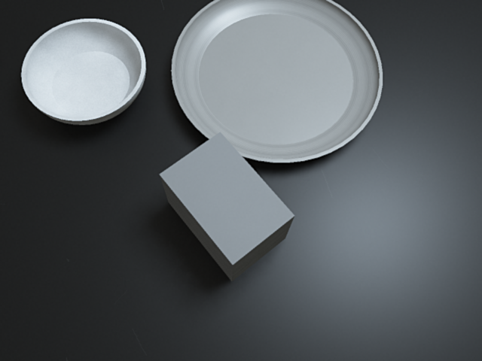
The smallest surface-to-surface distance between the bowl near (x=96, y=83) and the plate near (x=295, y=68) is 0.7 in.
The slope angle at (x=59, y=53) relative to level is 44 deg.
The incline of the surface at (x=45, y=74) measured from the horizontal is 42 deg.
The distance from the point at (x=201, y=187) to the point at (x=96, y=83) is 5.2 in.
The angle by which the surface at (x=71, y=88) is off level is 0 deg.
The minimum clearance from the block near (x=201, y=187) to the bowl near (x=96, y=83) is 2.6 in.
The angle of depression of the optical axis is 68 deg.
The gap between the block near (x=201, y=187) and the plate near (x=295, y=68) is 0.2 in.
